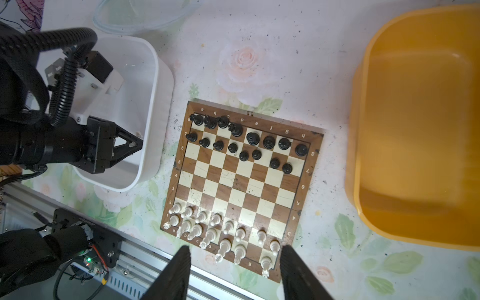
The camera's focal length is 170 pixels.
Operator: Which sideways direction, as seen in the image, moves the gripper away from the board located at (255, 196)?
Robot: left
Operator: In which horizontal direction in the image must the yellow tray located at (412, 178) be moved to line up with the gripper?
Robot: left
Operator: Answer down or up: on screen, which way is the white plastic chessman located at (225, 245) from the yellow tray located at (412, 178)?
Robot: down
